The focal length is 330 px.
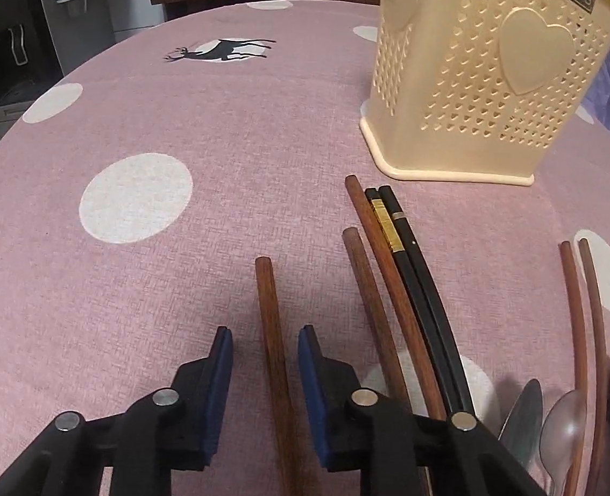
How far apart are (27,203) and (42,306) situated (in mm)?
86

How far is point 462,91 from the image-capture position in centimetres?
14.0

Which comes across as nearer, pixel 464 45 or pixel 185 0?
pixel 464 45

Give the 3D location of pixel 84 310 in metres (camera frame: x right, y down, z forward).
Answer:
(-0.100, 0.029, 0.125)

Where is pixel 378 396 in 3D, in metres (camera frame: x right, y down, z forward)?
(0.020, 0.038, 0.078)

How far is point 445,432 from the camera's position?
2.70 inches

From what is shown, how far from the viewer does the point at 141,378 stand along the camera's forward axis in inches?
4.45

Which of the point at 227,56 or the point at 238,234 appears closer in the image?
the point at 238,234

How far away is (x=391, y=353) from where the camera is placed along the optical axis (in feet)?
0.412

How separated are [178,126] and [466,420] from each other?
0.223m

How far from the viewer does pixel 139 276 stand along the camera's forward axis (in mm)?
138

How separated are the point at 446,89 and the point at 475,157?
2.32 inches

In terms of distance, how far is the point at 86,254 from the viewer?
142mm

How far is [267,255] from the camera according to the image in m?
0.151

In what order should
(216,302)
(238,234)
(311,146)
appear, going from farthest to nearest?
(311,146), (238,234), (216,302)

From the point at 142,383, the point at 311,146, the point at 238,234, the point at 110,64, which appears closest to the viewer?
the point at 142,383

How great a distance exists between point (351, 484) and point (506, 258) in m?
0.140

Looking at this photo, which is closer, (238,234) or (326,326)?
(326,326)

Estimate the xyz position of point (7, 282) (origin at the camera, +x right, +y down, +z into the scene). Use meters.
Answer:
(-0.162, 0.019, 0.126)

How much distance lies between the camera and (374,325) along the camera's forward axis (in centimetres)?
13.2

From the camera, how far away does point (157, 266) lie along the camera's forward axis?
142mm

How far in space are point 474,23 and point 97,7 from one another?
34.79 inches

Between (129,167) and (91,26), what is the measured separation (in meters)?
0.742
